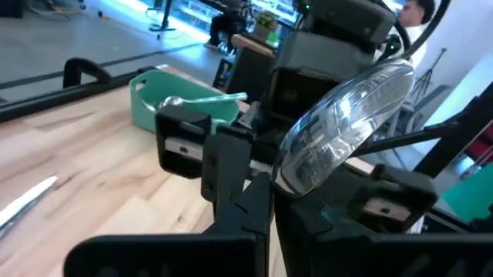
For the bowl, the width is 0.02 meters.
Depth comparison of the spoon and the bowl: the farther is the spoon.
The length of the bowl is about 0.06 meters.
